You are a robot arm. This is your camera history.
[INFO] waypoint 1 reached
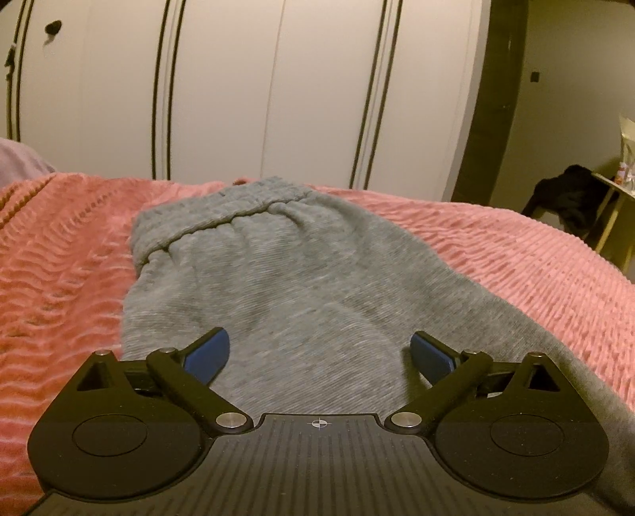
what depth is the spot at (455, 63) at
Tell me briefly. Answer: I'd say 99.6 cm.
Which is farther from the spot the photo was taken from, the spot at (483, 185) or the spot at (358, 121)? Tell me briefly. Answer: Looks like the spot at (483, 185).
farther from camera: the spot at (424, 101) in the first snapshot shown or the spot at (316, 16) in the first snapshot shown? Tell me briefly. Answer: My answer is the spot at (424, 101) in the first snapshot shown.
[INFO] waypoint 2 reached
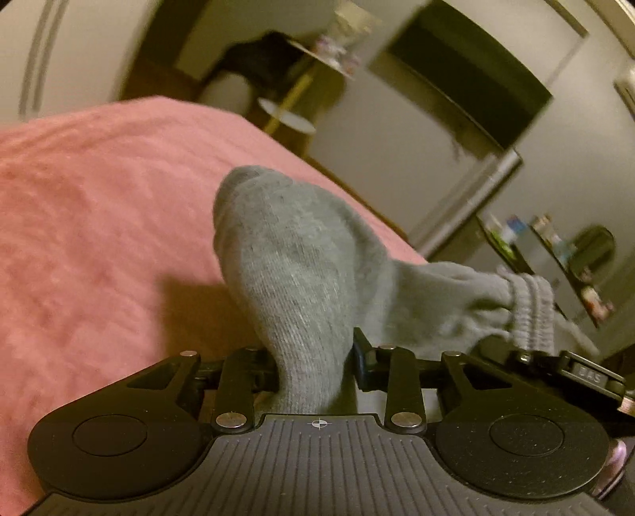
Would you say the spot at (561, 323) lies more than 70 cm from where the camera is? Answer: yes
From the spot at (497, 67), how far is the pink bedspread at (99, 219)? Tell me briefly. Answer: My estimate is 218.7 cm.
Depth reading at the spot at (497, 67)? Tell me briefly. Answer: Estimated at 134.2 cm.
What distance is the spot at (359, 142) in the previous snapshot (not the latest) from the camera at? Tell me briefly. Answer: It's 111.5 cm away.
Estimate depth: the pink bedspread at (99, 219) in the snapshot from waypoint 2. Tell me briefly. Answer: 25.5 cm, roughly.
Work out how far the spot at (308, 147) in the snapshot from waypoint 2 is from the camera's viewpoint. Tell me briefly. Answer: Estimated at 201.4 cm.
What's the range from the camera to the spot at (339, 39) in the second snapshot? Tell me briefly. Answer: I'd say 137.0 cm.
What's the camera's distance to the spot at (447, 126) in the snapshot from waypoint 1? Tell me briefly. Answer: Estimated at 116.3 cm.
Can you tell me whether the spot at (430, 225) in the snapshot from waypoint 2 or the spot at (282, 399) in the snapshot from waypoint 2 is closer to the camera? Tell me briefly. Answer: The spot at (282, 399) in the snapshot from waypoint 2 is nearer the lens.
